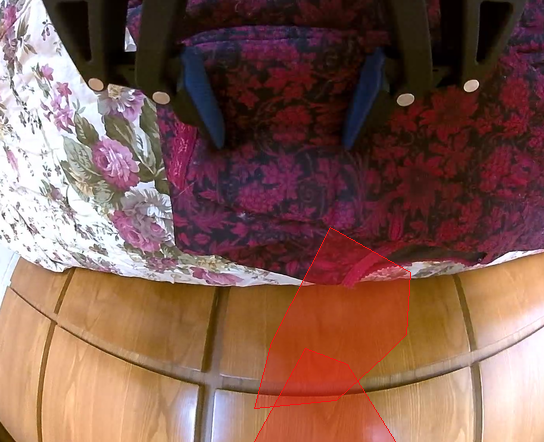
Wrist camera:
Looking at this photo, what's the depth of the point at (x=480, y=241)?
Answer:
about 12.1 cm
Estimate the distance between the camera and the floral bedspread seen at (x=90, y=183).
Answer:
about 19.2 cm
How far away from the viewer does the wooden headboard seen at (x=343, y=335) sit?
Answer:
about 29.6 cm
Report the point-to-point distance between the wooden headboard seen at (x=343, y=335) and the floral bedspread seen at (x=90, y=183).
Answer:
about 35.7 cm
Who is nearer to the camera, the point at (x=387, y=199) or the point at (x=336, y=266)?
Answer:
the point at (x=387, y=199)
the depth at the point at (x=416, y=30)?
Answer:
about 3.7 cm
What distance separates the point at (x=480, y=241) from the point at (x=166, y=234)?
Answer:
about 27.8 cm
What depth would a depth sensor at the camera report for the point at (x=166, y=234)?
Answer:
about 23.3 cm
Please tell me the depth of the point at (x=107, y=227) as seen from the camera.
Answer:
about 24.0 cm
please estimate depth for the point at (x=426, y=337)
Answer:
about 26.6 cm
